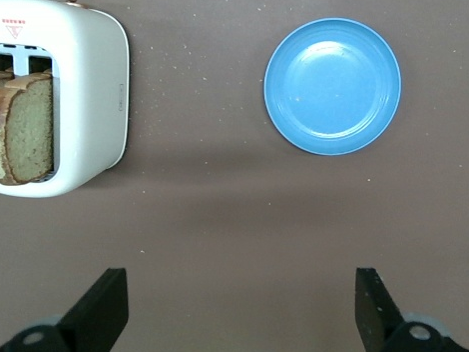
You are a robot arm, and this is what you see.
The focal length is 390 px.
Width of the blue plate please. (in inches) Number only.

7.8

How far is the white toaster @ 23,34 to the blue plate @ 331,77? (in inches) Number only.

15.3

Give me the depth of the white toaster. (in inches) Number only.

15.8

Estimate the camera's range to the blue plate. (in inches) Number only.

22.4

